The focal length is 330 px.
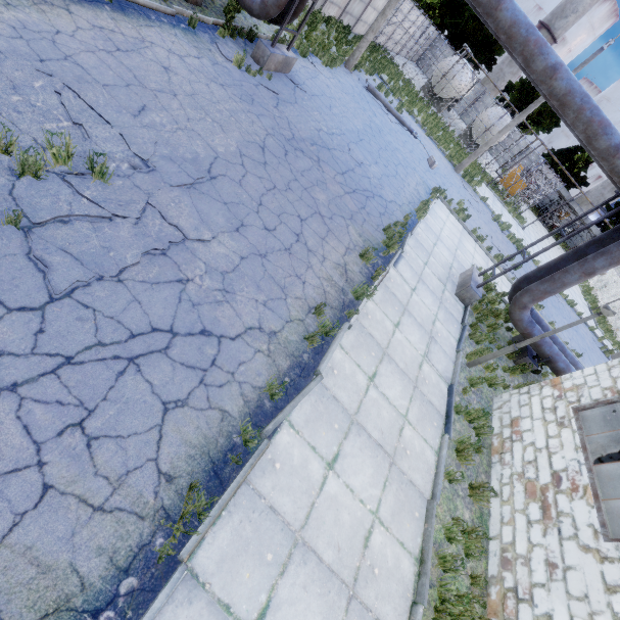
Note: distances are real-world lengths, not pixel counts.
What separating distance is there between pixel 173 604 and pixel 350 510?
2.51 m

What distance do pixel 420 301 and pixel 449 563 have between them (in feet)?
19.6

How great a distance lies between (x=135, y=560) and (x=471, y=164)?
3048 cm

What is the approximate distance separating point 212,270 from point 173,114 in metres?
3.77

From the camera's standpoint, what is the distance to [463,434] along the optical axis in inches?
292

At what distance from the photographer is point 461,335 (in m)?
9.81

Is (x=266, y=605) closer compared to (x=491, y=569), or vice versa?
(x=266, y=605)

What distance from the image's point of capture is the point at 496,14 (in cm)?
759

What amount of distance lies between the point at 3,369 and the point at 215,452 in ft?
7.54

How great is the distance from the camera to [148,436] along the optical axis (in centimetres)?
359

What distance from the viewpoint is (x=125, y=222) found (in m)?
4.58

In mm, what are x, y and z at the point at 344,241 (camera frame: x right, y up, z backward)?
(884, 1757, -8354)

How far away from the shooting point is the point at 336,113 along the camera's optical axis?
12.9 metres

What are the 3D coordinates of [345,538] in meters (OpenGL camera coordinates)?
(0.48, -3.08, -4.47)

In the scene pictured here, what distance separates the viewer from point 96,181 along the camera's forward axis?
4.69m

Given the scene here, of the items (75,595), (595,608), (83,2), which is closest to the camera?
(75,595)

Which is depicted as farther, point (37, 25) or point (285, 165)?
point (285, 165)

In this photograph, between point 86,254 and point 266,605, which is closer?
point 266,605

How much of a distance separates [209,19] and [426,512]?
13633 mm

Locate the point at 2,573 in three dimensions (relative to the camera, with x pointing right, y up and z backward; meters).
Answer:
(-2.40, -2.05, -2.54)

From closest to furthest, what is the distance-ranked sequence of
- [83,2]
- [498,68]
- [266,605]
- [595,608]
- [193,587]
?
1. [193,587]
2. [266,605]
3. [595,608]
4. [83,2]
5. [498,68]

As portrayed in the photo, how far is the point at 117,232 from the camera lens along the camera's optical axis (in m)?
4.46

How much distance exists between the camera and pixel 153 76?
6.77 metres
